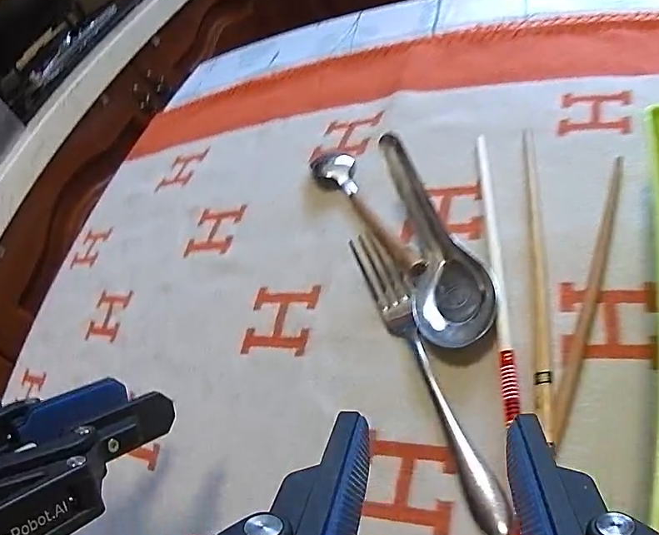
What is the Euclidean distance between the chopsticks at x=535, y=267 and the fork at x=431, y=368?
6.9 cm.
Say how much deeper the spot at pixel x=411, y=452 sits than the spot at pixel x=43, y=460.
6.9 cm.
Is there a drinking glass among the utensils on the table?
No, there is no drinking glass among the utensils.
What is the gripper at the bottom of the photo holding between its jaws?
It doesn't appear to be holding anything, as its jaws are open above the table.
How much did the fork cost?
The photo can't tell us what the fork cost.
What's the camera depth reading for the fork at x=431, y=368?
22.7 cm.
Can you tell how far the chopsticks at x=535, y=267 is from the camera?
22.9 cm.
